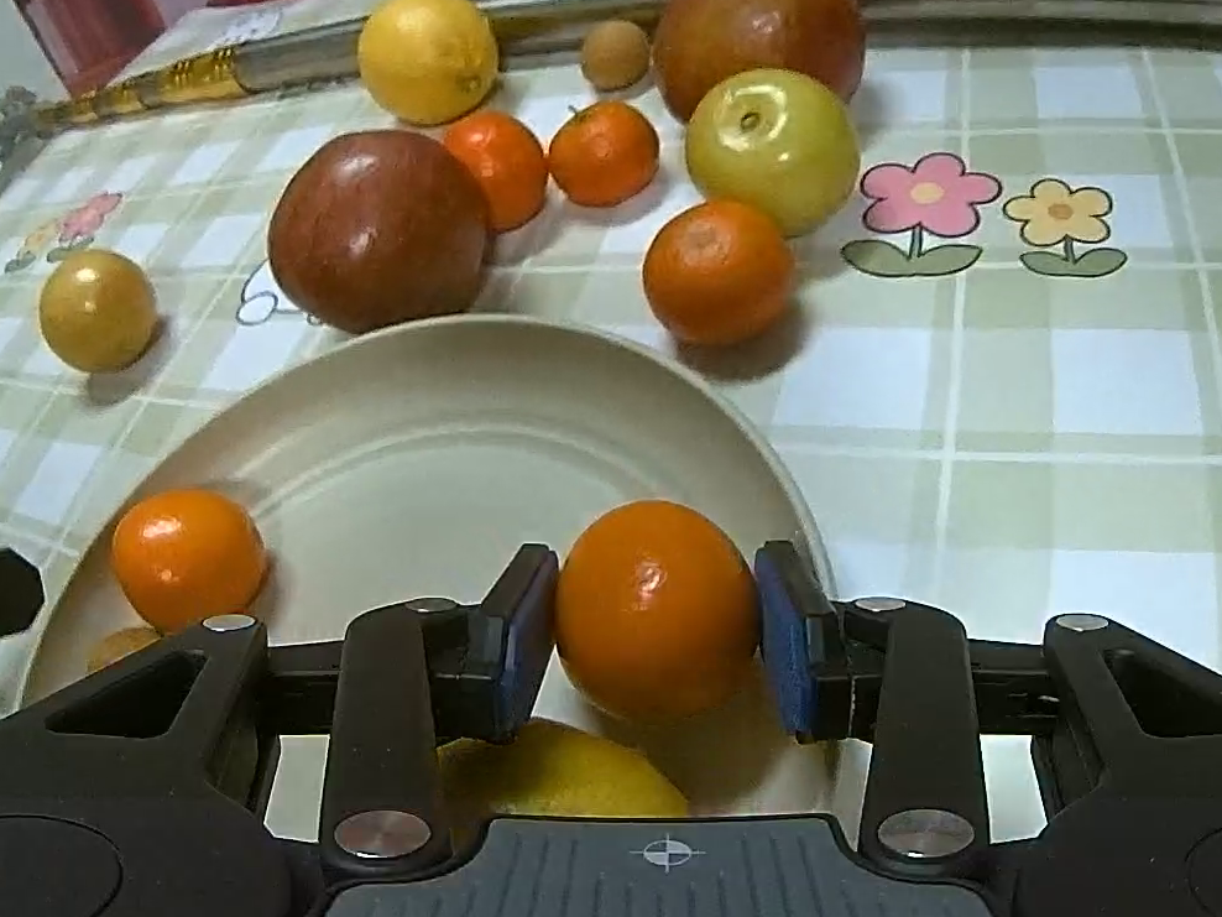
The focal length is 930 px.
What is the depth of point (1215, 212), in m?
0.222
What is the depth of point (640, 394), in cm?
20.5
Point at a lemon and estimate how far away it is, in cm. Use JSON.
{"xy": [427, 53], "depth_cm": 33.1}
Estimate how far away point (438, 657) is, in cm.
9.7
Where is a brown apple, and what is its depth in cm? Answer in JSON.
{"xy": [736, 15], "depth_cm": 26.3}
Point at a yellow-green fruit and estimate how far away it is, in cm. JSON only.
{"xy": [97, 305], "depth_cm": 28.4}
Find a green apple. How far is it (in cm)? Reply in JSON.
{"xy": [771, 137], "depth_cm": 23.5}
